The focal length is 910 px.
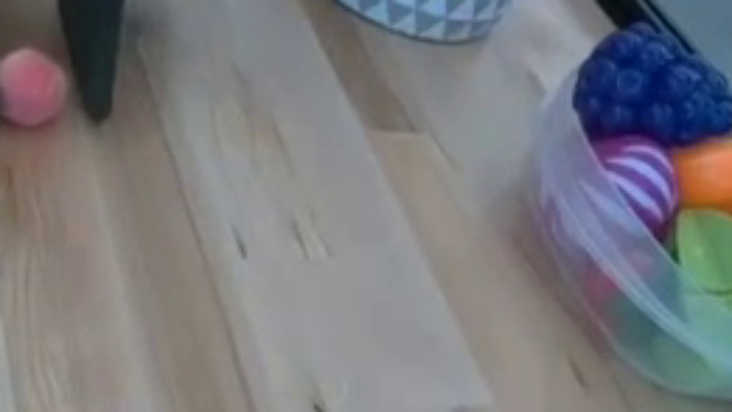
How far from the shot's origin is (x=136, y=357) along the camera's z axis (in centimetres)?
29.0

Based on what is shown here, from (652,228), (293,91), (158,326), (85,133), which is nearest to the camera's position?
(158,326)

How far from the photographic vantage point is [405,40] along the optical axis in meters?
0.507

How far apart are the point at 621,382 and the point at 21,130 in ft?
0.843

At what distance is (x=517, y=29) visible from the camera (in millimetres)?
565

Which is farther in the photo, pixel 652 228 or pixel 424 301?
pixel 652 228

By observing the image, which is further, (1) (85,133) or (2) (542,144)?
(2) (542,144)

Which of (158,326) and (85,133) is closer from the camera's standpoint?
(158,326)

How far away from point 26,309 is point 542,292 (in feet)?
0.712

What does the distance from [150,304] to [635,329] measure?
0.191 meters

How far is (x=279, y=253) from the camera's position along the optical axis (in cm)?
35.3

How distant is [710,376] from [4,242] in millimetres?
264

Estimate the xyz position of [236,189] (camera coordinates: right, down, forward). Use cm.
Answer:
(-5.3, -0.7, 36.9)

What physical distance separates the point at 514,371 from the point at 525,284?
0.166 feet

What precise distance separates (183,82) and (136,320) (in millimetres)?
139

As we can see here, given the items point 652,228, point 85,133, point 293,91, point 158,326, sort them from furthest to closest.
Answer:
point 293,91 → point 652,228 → point 85,133 → point 158,326

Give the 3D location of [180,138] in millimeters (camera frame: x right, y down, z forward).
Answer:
(-77, -28, 377)

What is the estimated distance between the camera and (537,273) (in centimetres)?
41.0

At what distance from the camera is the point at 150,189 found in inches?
13.75

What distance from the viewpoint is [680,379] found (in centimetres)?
37.4

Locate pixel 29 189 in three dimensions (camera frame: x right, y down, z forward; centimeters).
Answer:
(-12.3, -0.7, 32.3)

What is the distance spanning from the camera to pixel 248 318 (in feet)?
1.058

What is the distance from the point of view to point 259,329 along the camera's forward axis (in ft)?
1.054
